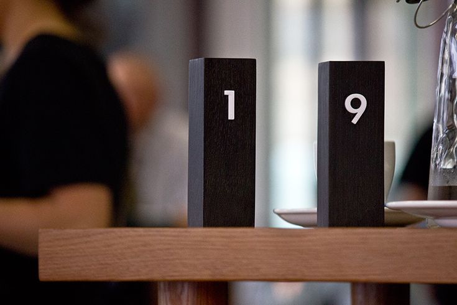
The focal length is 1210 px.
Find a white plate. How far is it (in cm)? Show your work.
Location: (311, 216)
Edge pixels: (273, 210), (422, 219)
Size in the image = √((422 - 273)² + (219 - 210)²) = 149 px
True size ≈ 15.1 cm
Distance from the camera = focal length × true size / size in the image = 1210 × 15.1 / 149 = 122.6 cm
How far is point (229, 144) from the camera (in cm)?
108.4
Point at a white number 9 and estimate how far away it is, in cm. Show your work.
Location: (354, 109)
Edge pixels: (355, 93), (356, 123)
Size in the image = √((356 - 355)² + (123 - 93)²) = 30 px
True size ≈ 2.7 cm
Distance from the camera = focal length × true size / size in the image = 1210 × 2.7 / 30 = 108.9 cm
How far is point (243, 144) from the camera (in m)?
1.086
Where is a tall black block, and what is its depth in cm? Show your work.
Location: (221, 142)
Edge pixels: (221, 225), (222, 58)
Size in the image = √((222 - 221)² + (225 - 58)²) = 167 px
True size ≈ 14.9 cm
Distance from the camera = focal length × true size / size in the image = 1210 × 14.9 / 167 = 108.0 cm
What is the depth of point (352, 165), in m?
1.073
